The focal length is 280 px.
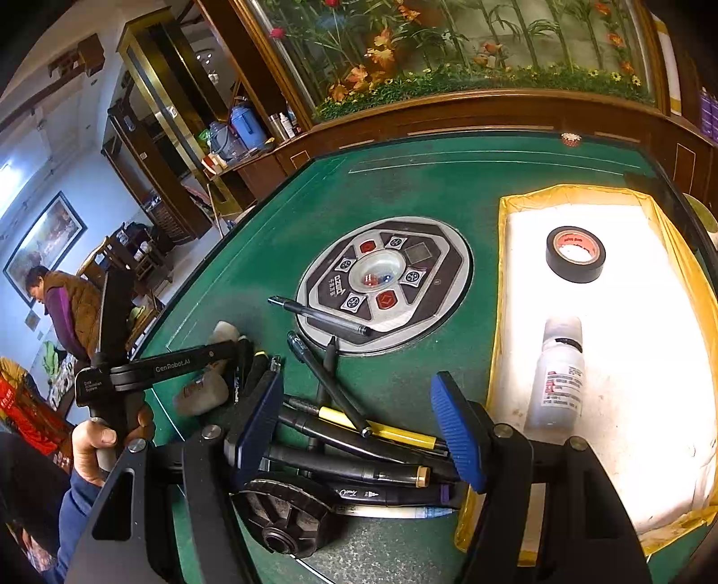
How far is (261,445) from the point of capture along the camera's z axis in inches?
3.24

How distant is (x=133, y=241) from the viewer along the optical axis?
8.117ft

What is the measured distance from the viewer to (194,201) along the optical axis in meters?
3.133

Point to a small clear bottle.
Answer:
[559, 373]

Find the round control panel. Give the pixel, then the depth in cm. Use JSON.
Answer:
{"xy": [386, 283], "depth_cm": 27.0}

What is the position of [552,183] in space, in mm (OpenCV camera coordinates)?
(258, -157, 274)

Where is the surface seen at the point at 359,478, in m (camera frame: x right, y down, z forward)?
(0.001, 0.104, 0.140)

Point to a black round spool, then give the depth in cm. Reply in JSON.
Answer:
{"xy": [287, 517], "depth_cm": 12.1}

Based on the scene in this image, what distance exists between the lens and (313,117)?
1.282m

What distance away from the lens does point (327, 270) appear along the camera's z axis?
1.061 feet

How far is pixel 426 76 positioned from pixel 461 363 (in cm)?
127.5

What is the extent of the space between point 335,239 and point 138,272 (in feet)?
10.417

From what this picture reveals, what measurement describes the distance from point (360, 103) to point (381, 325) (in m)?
1.319

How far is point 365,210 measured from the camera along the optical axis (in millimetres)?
388

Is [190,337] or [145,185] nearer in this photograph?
[190,337]

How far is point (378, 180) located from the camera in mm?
441

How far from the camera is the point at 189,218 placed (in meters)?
3.130

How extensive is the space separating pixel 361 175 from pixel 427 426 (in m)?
0.455

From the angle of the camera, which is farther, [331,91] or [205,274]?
[331,91]

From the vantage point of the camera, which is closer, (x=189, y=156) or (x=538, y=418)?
(x=538, y=418)

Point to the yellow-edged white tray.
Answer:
(502, 325)
